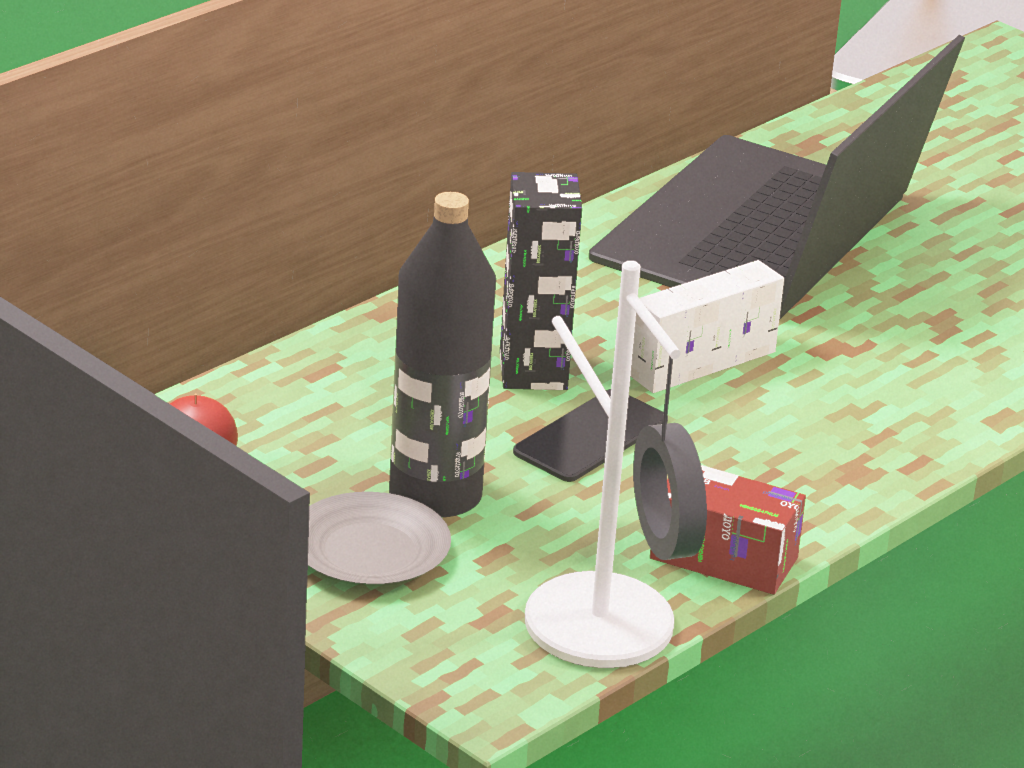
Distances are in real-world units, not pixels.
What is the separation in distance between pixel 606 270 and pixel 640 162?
0.625 meters

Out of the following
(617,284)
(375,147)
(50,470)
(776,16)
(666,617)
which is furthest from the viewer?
(776,16)

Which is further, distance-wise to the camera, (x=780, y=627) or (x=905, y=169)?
(x=780, y=627)

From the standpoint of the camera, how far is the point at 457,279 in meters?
2.827

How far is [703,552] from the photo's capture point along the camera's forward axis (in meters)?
2.885

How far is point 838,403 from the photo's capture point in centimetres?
316.1

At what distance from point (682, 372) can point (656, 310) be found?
0.267ft

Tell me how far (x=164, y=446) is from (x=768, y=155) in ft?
4.430

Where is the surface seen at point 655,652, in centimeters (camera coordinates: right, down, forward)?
(12.5, 23.4, 278.1)

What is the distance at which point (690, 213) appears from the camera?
11.327 feet

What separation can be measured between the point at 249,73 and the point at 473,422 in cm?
64.5

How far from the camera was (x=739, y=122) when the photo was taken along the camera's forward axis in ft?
13.397

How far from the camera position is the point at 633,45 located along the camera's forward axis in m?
3.852

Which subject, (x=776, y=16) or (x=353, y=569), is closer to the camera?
(x=353, y=569)

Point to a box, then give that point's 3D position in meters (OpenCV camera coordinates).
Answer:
[709,325], at (0.196, -0.058, 3.158)

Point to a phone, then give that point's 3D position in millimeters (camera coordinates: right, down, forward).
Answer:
[582, 438], at (68, 52, 3064)

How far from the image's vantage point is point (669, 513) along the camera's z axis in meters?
2.673

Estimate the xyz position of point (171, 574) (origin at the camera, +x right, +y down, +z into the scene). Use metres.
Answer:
(-0.261, 0.146, 2.437)

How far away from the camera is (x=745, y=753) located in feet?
12.794
